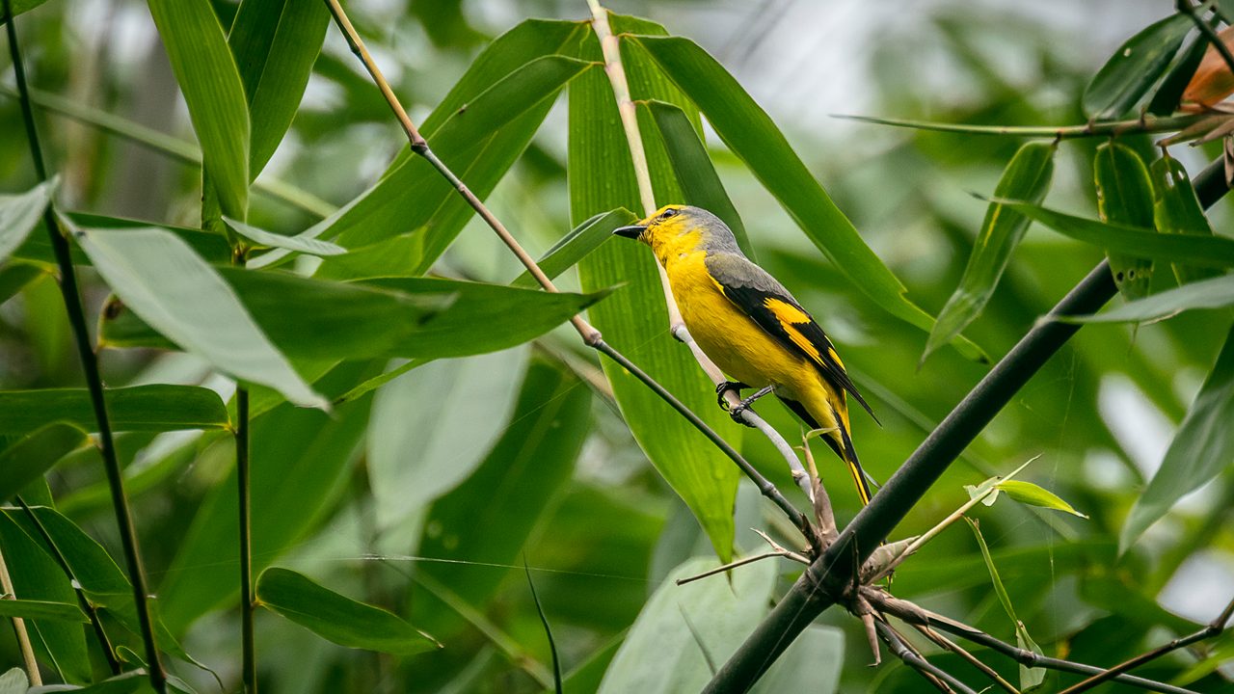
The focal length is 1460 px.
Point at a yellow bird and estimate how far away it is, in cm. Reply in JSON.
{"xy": [752, 326], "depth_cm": 58.3}
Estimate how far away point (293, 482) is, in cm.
64.1
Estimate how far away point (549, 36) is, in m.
0.526
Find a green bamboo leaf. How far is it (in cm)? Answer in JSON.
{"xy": [642, 289], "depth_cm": 56.4}
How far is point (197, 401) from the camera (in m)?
0.427
